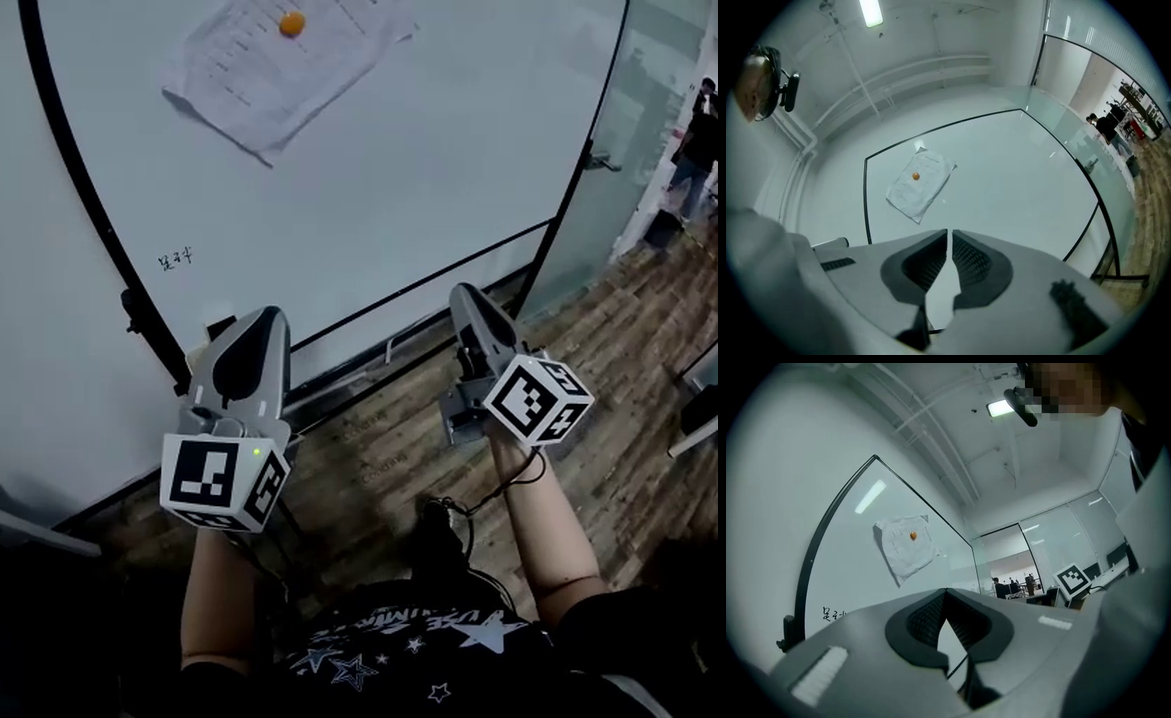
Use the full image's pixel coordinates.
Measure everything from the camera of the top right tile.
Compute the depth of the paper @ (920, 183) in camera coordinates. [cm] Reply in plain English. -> The camera is separated from the paper @ (920, 183) by 42.3 cm.
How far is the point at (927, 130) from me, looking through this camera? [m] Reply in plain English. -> The point at (927, 130) sits 1.078 m from the camera.
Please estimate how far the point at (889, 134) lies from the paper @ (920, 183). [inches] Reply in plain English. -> The distance from the point at (889, 134) to the paper @ (920, 183) is 43.1 in.
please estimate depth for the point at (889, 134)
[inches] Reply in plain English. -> Measured from the camera, the point at (889, 134) is 44.6 in away.
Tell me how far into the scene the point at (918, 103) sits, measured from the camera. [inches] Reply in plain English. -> The camera is separated from the point at (918, 103) by 58.3 in.
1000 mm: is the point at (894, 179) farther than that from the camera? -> no
